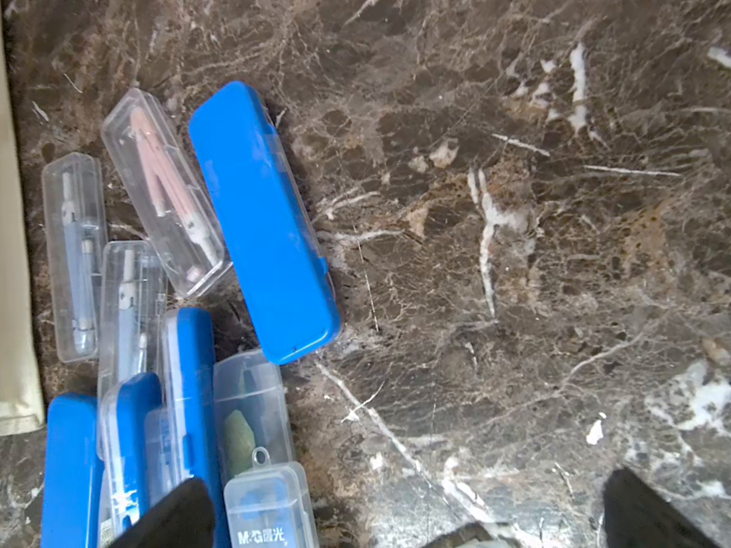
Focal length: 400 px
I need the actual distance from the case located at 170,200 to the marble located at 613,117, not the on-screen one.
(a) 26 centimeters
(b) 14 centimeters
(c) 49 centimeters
(a) 26 centimeters
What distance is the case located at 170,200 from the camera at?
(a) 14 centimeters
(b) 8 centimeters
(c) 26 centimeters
(c) 26 centimeters
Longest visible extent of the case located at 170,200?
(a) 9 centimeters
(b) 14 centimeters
(b) 14 centimeters
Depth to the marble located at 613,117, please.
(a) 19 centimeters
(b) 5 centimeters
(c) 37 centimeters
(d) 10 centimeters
(a) 19 centimeters
